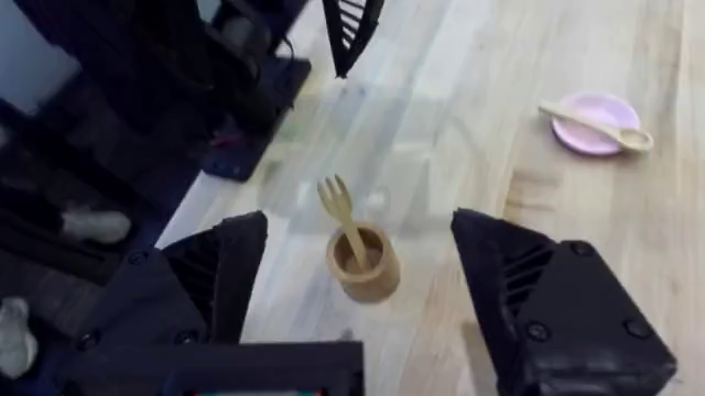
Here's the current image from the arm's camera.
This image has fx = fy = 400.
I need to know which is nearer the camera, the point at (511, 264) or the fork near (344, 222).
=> point at (511, 264)
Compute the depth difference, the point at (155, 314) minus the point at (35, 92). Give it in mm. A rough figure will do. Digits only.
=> -1576
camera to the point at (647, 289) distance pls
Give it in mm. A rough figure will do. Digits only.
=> 336
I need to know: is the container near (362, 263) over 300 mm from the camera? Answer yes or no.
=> yes
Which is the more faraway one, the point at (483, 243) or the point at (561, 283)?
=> point at (483, 243)
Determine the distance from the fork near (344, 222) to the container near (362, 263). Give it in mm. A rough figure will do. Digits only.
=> 47
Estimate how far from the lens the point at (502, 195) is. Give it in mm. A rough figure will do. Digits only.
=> 403
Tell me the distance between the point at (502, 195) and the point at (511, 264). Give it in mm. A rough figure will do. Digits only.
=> 251
